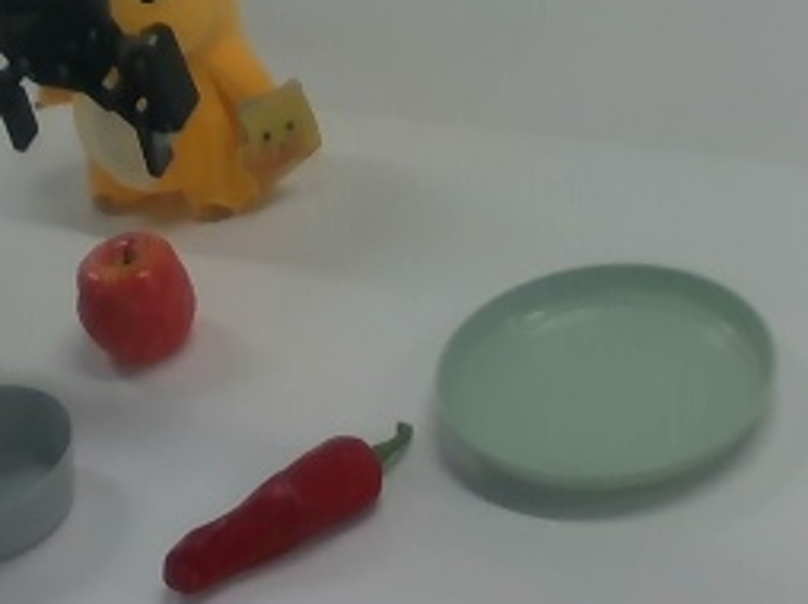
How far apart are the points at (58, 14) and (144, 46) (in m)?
0.051
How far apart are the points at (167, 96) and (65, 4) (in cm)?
8.0
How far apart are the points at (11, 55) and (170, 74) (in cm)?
9.7
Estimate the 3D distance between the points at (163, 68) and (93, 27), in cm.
4.5
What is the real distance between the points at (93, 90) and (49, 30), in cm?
5.7
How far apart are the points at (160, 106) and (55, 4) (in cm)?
8.8
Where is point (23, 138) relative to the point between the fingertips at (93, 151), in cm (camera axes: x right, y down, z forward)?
-4.3, -0.8, 0.7
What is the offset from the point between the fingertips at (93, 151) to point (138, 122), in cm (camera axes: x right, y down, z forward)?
3.2, -1.4, -5.9
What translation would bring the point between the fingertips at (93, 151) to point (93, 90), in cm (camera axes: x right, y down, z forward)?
0.8, -3.2, -7.3
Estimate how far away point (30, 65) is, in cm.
108.2
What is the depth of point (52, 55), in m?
1.081
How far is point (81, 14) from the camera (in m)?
1.040
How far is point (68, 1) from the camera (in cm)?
102.9
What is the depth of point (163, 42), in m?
1.062
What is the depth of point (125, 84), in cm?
109.1
